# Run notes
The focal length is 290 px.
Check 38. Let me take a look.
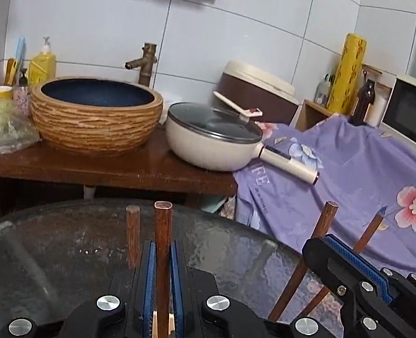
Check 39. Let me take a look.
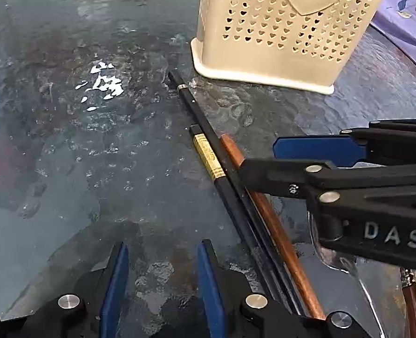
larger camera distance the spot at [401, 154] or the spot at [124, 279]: spot at [401, 154]
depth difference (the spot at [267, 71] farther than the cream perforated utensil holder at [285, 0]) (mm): 54
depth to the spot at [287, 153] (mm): 171
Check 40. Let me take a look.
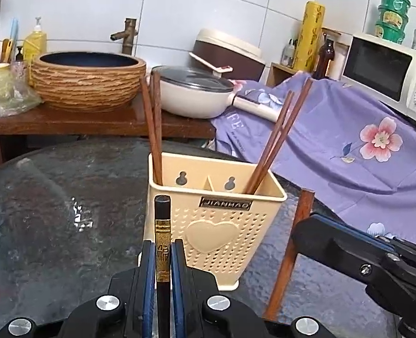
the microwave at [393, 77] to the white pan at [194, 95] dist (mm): 756
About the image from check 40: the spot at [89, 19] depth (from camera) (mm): 960
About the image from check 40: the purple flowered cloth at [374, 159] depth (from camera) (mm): 832
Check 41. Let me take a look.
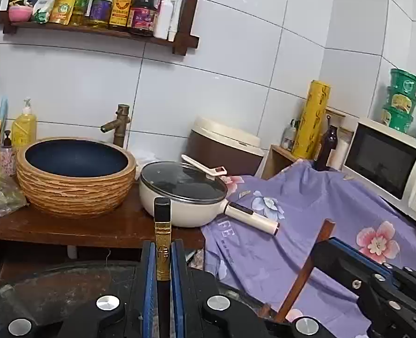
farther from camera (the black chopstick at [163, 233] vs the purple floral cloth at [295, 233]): purple floral cloth
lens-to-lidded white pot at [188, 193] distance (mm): 831
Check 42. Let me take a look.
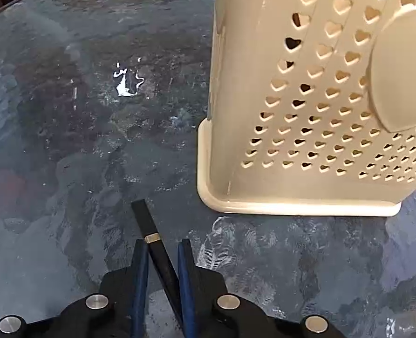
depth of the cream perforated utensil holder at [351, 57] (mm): 65
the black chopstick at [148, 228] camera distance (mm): 135
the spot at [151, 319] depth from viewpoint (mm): 112
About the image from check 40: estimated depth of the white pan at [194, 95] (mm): 835
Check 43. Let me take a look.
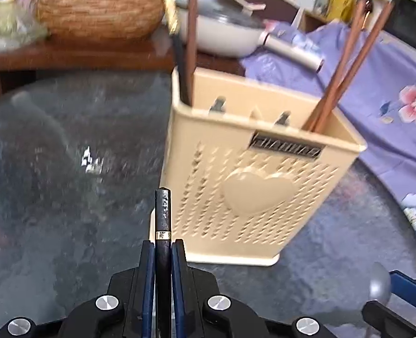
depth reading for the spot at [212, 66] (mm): 729
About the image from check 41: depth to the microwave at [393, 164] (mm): 879
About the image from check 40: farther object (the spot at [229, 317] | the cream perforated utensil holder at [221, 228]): cream perforated utensil holder at [221, 228]
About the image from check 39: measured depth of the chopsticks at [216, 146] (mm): 174
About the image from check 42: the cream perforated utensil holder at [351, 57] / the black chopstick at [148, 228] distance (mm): 114
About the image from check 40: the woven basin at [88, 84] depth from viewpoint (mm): 705
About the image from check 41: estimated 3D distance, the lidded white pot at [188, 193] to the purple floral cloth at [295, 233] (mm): 372
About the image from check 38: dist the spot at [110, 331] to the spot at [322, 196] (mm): 783
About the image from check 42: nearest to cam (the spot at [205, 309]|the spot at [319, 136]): spot at [205, 309]
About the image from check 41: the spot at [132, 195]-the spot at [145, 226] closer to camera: spot at [145, 226]
